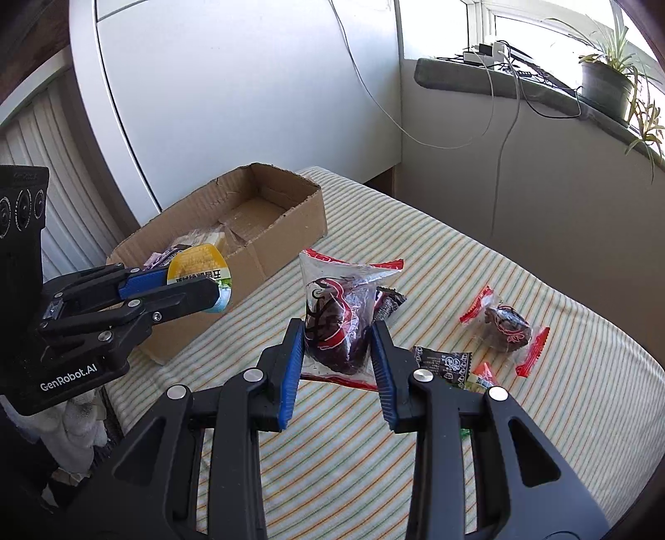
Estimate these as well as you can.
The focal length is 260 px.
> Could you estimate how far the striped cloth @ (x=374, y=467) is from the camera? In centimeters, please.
14 centimeters
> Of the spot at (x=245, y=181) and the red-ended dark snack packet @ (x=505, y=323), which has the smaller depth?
the red-ended dark snack packet @ (x=505, y=323)
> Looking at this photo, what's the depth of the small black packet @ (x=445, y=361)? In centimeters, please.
18 centimeters
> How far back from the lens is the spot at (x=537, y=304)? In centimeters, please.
20 centimeters
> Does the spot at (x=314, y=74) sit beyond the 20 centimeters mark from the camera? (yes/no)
yes
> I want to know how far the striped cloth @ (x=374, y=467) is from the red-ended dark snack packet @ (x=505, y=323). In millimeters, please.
149 millimeters
